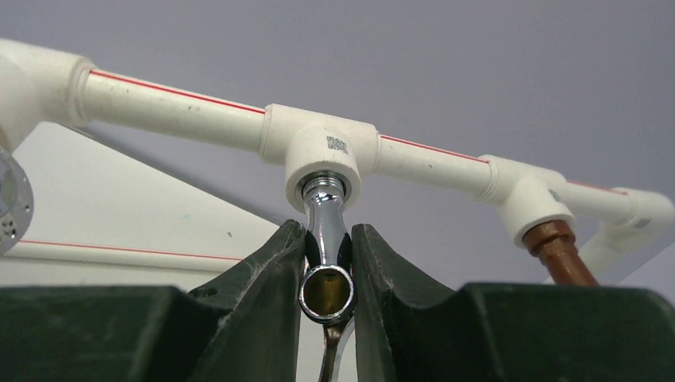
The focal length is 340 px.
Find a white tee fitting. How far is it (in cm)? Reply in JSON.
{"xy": [315, 142], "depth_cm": 16.4}
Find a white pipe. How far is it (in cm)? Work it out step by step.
Location: (137, 103)
Opposite edges: (168, 134), (178, 89)
Size in the image = √((178 - 168)² + (134 - 89)²) = 46 px
True size ≈ 2.3 cm
Distance = focal length · true size / size in the image = 340 · 2.3 / 46 = 17.0 cm
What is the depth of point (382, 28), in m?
0.438
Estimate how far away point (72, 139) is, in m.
0.671
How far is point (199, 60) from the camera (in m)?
0.538
